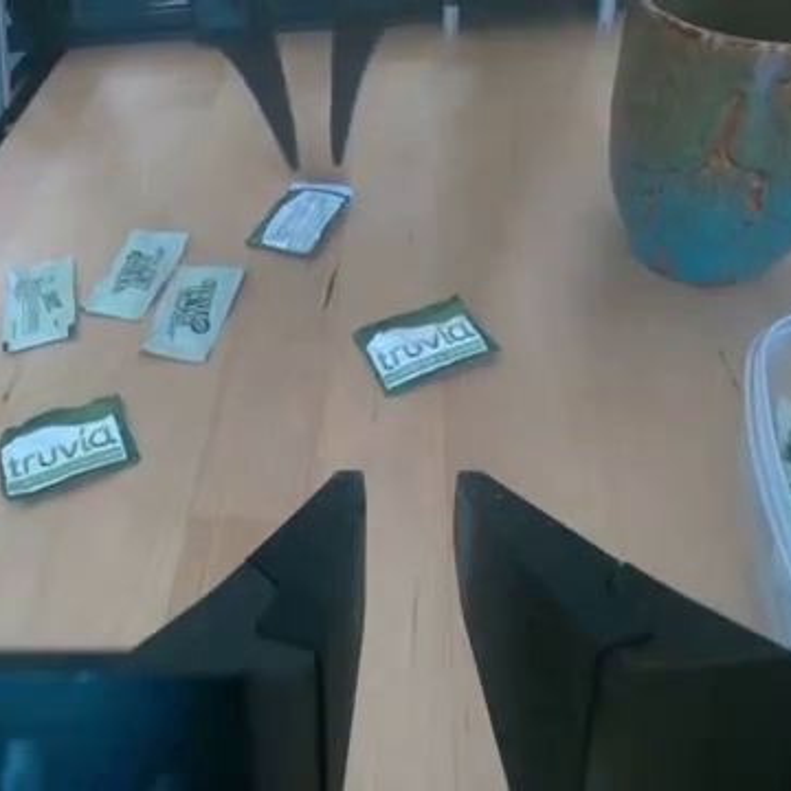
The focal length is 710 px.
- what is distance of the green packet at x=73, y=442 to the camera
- 11.3 inches
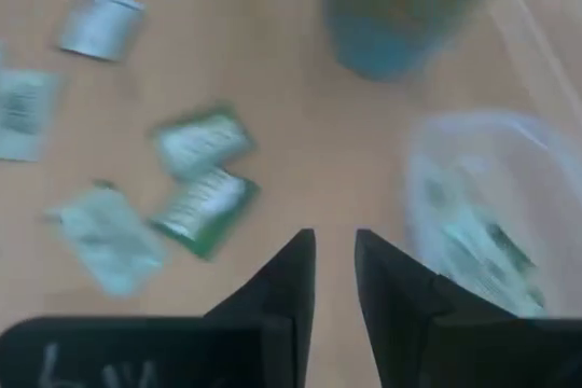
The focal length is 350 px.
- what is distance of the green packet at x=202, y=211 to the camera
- 7.7 inches
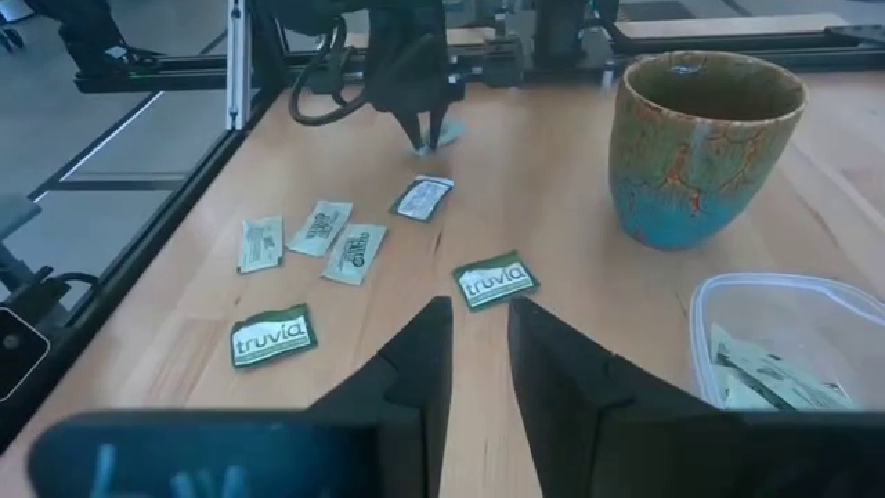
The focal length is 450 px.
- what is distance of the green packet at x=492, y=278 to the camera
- 12.3 inches
